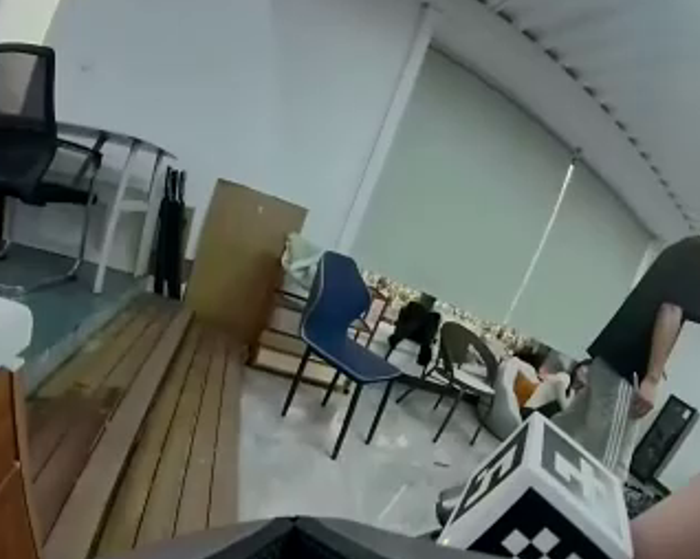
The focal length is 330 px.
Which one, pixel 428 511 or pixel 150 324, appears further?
pixel 150 324

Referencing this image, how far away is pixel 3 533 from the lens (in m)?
0.100

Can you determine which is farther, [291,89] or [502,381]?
[502,381]

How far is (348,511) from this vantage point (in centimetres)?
104.9

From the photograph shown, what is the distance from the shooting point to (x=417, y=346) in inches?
103.31

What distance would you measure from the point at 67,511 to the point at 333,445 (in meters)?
1.195

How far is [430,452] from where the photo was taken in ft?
5.824

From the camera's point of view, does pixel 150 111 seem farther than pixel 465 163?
No

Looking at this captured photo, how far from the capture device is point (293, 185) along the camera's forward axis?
2.158 metres

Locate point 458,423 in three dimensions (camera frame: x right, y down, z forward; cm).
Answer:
(87.6, 107.5, 239.5)

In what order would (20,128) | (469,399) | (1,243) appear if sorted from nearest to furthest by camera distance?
(20,128) < (1,243) < (469,399)

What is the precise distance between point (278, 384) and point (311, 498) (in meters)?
0.843

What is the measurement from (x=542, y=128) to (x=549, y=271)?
130.8 centimetres

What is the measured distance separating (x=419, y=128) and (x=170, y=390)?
7.807ft

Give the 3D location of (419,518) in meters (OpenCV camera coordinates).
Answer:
(0.331, 0.978, 1.172)

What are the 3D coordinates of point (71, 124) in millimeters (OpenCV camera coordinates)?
(-1158, -756, 1135)

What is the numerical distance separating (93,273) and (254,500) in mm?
1456

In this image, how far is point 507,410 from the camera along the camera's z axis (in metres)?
2.437

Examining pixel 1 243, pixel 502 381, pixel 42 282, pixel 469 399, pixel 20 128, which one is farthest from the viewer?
pixel 469 399

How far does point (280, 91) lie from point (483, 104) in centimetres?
160.3

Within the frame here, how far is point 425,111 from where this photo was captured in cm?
246.4

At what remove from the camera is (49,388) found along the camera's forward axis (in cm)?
70.5

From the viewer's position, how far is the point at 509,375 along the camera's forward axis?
270.5 cm
